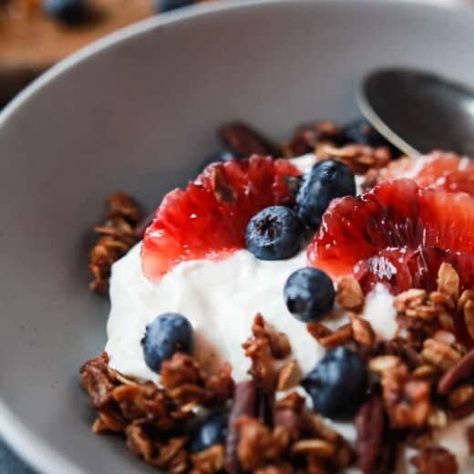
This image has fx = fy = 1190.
In this picture, how far from the camera is the blood orange slice at pixel (212, 211), in meters? Tell me briefly. -> About 0.29 metres.
Give the depth of the spot at (333, 273) relative to the camera. Measure in meters. Tell me briefly. -> I'd say 0.28 metres.
Distance from camera to the spot at (267, 53) minus distance to the spot at (12, 197): what is it, in meters? Tell me briefly. -> Close to 0.05 metres.
At what distance from the camera does the blueberry at pixel (337, 383) appear, in meters? Tell me briefly. -> Maybe 0.25 metres.
Depth reading at the spot at (81, 302), in meters? Tell me briefly. -> Roughly 0.30 metres.
